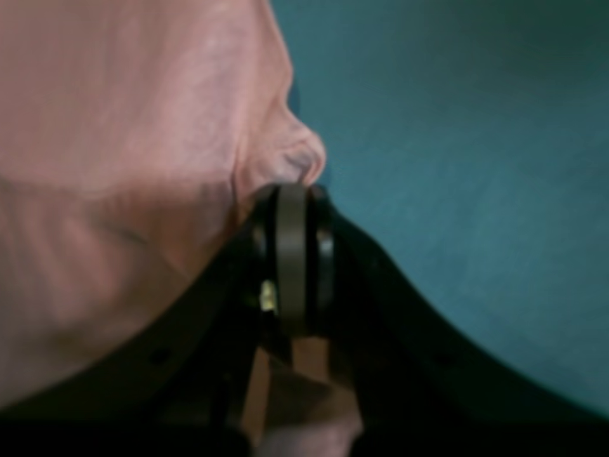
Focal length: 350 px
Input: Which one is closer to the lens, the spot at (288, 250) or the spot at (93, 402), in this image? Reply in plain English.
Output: That's the spot at (93, 402).
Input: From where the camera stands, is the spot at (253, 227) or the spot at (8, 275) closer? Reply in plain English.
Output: Closer: the spot at (253, 227)
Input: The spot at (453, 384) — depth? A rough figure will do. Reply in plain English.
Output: Maybe 5 cm.
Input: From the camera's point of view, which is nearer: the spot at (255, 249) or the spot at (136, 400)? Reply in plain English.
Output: The spot at (136, 400), it seems.
